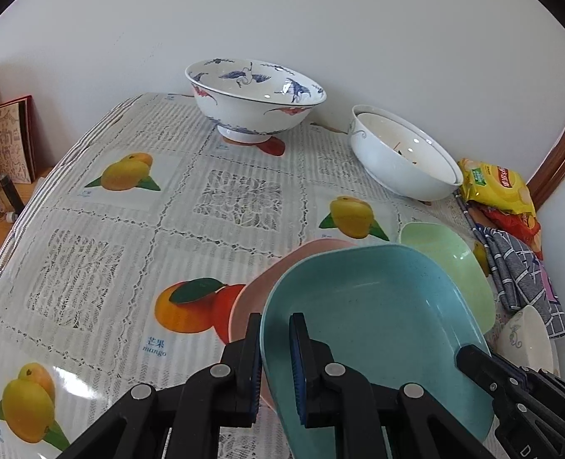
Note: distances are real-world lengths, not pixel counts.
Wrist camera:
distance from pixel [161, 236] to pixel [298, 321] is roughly 14.6 centimetres
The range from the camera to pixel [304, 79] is 33.5 centimetres.
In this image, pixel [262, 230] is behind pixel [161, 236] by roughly 3.1 centimetres.
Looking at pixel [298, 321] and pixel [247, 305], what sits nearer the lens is pixel [298, 321].
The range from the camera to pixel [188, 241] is 20.3 centimetres.
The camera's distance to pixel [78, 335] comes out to 12.7 centimetres.
